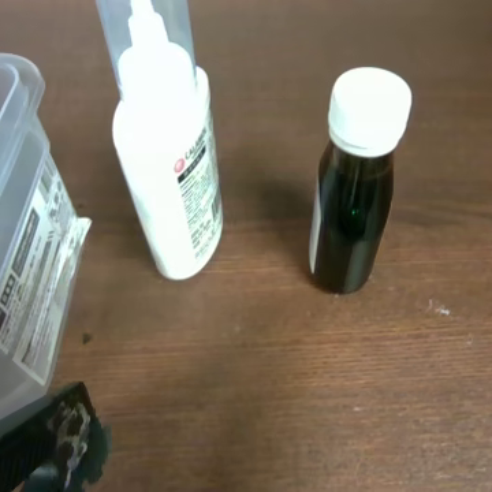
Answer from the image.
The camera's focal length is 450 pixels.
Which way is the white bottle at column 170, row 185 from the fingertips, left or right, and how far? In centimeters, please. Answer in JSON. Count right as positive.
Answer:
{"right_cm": -5.6}
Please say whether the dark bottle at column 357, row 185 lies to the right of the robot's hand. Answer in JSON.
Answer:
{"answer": true}
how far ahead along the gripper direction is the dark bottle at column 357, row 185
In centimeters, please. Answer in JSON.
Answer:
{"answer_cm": 10.3}
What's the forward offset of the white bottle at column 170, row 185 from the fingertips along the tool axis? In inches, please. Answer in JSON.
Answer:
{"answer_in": 4.1}
